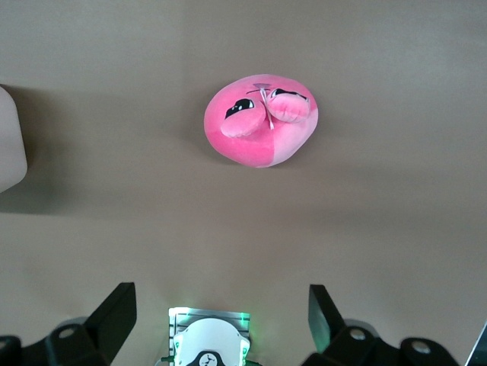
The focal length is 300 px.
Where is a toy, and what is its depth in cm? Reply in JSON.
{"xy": [262, 116], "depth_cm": 36.7}
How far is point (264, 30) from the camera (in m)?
0.510
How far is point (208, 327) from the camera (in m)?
0.679
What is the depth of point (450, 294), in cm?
69.0
